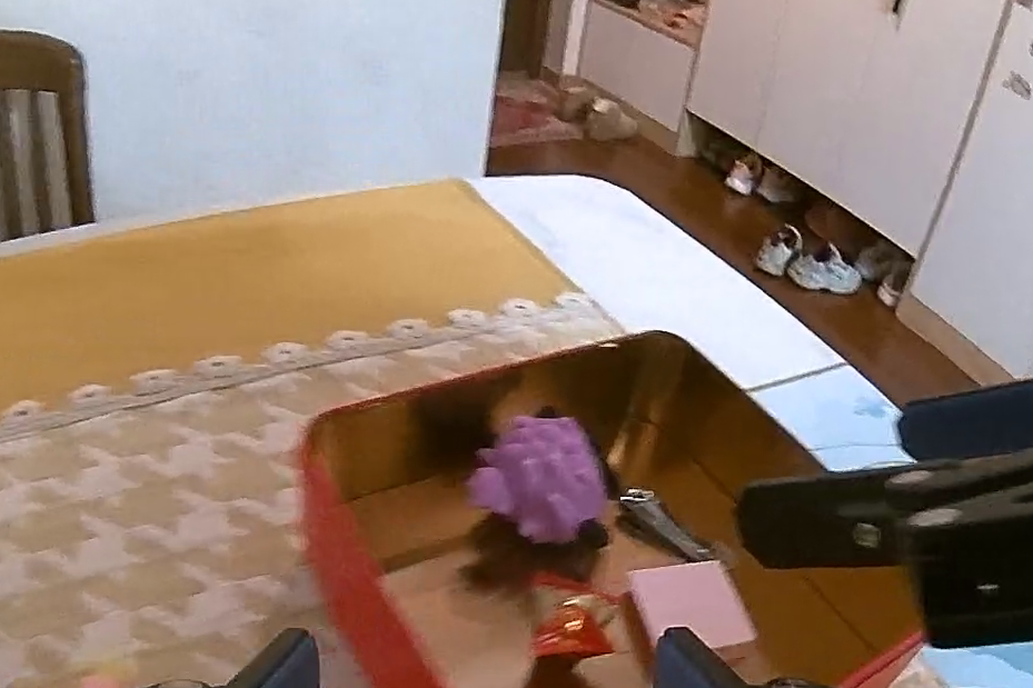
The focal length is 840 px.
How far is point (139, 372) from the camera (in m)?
0.394
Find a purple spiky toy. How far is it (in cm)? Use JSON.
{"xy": [542, 480], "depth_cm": 31.0}
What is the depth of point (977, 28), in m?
1.520
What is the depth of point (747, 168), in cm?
239.6
